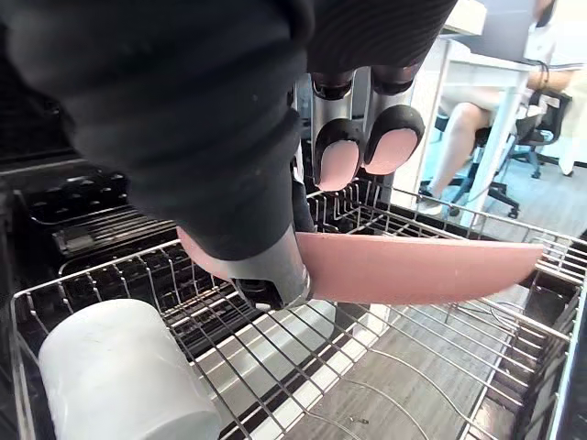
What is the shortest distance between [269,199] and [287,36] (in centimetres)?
3.0

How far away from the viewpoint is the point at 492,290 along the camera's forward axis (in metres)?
0.119

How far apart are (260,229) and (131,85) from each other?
36 millimetres

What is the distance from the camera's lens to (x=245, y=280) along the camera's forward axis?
0.081 meters

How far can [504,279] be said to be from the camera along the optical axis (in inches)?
4.57

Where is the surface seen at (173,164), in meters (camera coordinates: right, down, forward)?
(-0.019, -0.012, 0.048)

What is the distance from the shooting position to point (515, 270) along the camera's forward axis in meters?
0.115

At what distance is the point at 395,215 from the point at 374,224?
0.047m

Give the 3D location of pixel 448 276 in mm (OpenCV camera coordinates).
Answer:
(65, 18, 113)

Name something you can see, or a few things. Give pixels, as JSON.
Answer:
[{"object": "white cup", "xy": [118, 376]}]

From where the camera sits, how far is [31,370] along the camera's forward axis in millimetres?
161

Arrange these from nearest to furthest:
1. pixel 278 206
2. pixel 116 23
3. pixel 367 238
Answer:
pixel 116 23 → pixel 278 206 → pixel 367 238

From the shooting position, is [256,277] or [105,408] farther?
[105,408]

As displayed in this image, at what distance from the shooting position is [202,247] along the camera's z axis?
73 mm

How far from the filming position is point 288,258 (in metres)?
0.083

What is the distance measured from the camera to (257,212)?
61 millimetres

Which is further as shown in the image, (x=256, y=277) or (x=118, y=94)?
(x=256, y=277)
